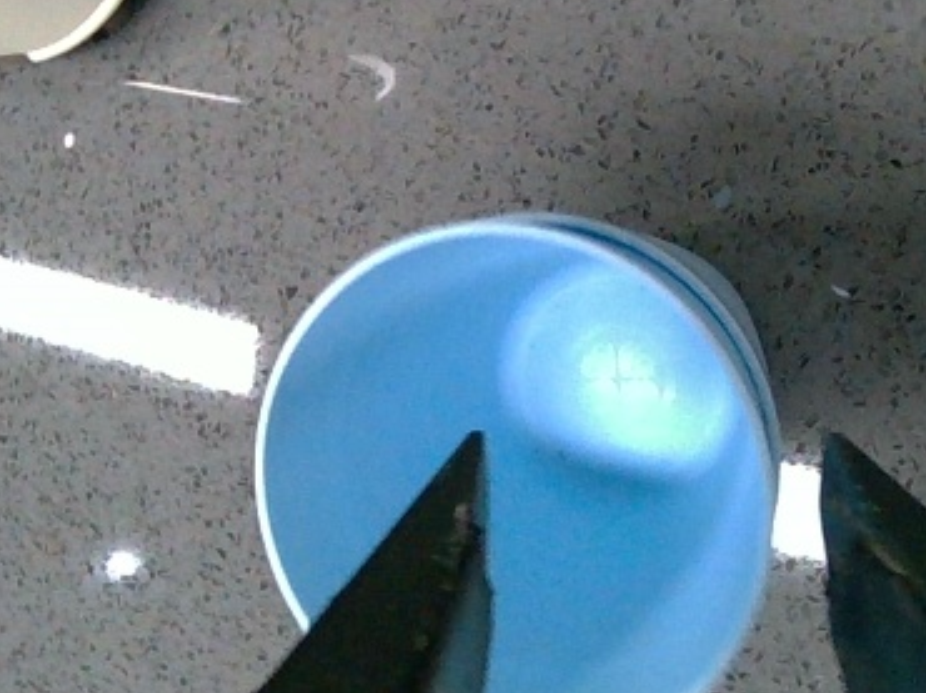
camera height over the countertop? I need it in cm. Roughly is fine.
It's 23 cm up.

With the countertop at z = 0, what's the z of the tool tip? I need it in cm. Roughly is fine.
The tips are 13 cm up.

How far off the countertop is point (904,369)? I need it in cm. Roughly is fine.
Its height is 0 cm.

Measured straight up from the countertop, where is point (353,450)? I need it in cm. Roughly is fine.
It's 8 cm up.

